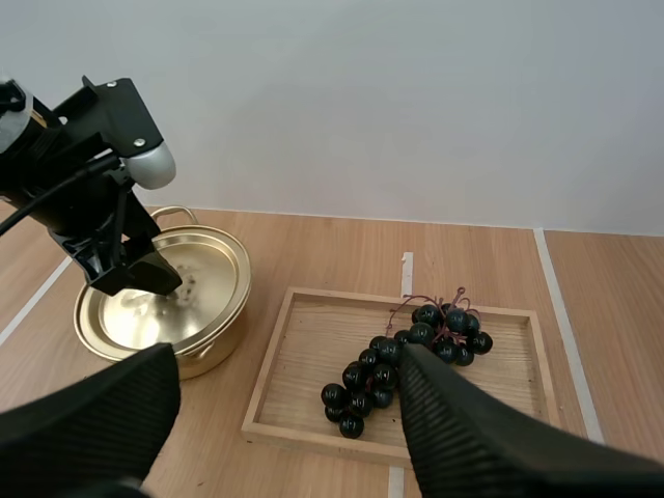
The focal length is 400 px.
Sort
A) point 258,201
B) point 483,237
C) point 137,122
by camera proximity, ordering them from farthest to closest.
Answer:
point 258,201 → point 483,237 → point 137,122

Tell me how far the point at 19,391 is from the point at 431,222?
0.503m

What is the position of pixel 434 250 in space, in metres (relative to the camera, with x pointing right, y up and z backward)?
(0.125, 0.003, -0.505)

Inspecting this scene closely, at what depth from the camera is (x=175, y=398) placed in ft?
0.372

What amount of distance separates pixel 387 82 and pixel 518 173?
0.188 metres

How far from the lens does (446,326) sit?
358 millimetres

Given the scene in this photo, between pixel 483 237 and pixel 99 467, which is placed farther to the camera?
pixel 483 237

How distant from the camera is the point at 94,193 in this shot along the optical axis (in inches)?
10.76

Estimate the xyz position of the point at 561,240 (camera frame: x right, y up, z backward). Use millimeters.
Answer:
(285, 16, -502)

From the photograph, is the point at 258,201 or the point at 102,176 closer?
the point at 102,176

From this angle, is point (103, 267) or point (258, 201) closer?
point (103, 267)

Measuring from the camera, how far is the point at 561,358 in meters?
0.390

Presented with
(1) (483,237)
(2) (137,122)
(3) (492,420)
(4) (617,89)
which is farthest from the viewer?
(1) (483,237)

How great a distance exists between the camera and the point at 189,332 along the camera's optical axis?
35.5cm

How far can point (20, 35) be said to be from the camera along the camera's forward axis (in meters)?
0.434

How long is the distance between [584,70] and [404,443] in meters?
0.378

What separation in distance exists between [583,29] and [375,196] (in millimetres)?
271

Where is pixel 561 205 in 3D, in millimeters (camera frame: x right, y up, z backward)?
(278, 58, -488)

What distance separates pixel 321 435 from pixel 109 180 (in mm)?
257

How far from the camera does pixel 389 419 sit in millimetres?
353

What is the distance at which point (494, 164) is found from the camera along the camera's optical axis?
462 millimetres

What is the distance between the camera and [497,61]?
379 millimetres

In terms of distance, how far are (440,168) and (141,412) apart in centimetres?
44.2
